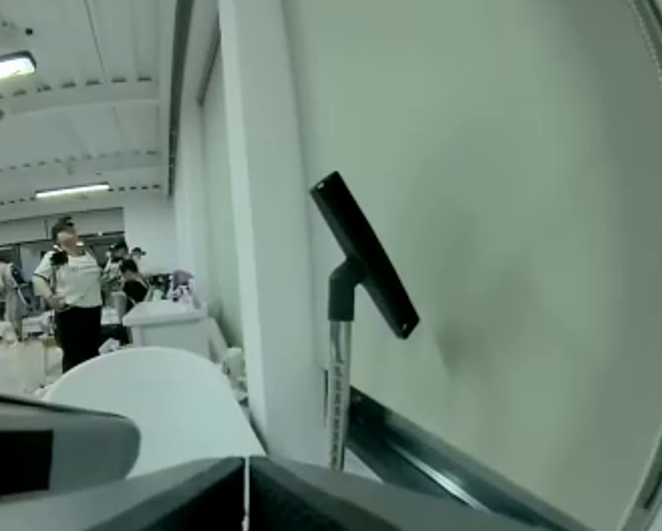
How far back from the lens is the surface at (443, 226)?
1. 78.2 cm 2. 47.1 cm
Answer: 2
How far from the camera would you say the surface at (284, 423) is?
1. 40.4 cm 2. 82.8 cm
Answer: 2
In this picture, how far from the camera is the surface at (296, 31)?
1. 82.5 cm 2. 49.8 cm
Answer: 1
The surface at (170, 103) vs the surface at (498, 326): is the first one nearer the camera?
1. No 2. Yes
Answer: 1
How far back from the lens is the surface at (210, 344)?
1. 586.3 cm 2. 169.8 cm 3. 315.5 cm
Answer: 2
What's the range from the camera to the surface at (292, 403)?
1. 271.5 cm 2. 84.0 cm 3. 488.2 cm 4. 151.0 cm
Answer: 2
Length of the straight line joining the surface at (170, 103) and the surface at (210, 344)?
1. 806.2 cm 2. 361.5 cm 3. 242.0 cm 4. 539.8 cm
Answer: 3
